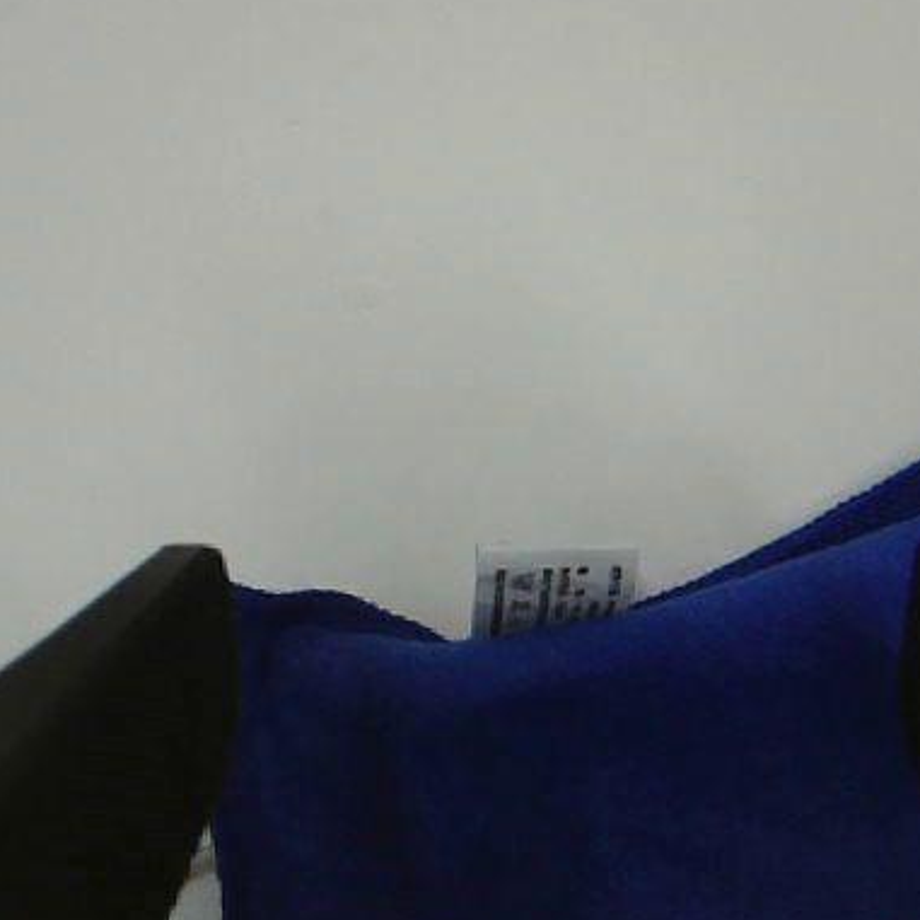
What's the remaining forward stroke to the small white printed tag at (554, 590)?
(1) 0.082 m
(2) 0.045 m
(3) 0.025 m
1
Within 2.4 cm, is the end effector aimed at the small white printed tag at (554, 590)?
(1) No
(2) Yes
1
